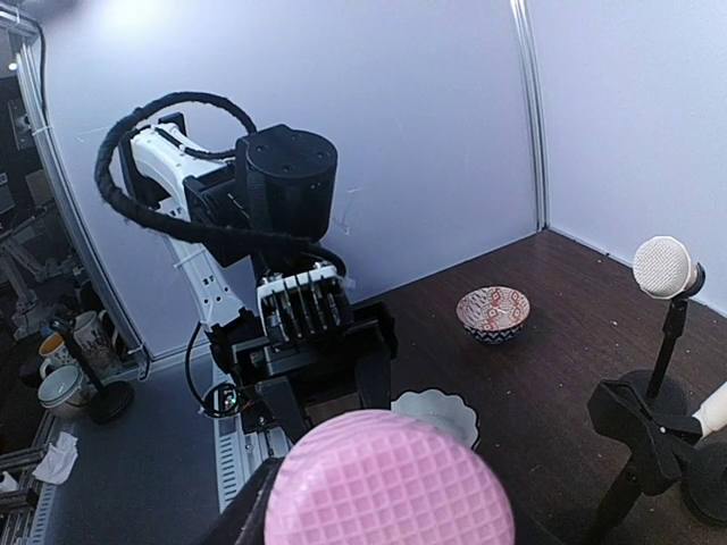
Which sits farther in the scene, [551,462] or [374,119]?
[374,119]

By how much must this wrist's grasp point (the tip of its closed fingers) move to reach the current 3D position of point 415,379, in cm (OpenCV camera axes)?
(6.7, 11.1, 46.9)

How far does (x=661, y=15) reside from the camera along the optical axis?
42.4 centimetres

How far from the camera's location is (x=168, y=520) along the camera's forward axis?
0.388 metres

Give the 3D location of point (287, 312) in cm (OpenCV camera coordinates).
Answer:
(-3.2, 1.7, 14.7)

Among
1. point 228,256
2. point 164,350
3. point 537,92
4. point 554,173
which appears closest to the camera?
point 228,256

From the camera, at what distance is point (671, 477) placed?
0.456ft

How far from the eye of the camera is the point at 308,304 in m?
0.149

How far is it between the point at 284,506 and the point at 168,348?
31.67 inches

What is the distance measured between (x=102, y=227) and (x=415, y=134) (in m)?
0.651

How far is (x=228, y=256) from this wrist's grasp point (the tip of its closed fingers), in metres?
0.238

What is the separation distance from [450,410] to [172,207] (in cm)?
44.0

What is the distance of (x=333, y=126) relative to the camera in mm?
699

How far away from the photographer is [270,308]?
151mm

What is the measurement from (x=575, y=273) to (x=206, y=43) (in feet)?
2.715

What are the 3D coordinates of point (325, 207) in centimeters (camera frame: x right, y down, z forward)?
(-2.7, -3.9, 23.8)

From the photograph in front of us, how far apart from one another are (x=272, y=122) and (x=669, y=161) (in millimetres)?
741

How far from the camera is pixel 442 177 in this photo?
0.819 m

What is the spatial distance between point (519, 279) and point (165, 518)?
2.424ft

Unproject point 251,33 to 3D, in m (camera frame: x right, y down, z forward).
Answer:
(-0.210, -0.422, 0.578)

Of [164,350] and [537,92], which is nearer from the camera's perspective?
[164,350]

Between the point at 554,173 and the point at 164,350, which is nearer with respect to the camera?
the point at 164,350

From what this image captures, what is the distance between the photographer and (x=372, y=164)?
2.474 ft

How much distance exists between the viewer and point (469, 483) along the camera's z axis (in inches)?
2.58

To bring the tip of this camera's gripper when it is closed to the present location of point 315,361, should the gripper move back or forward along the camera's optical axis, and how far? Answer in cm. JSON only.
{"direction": "forward", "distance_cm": 11.7}

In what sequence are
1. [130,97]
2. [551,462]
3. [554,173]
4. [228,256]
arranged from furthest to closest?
[554,173] → [130,97] → [551,462] → [228,256]

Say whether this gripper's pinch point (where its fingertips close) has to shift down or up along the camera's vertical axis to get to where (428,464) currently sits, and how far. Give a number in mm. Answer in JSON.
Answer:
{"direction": "up", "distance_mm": 17}
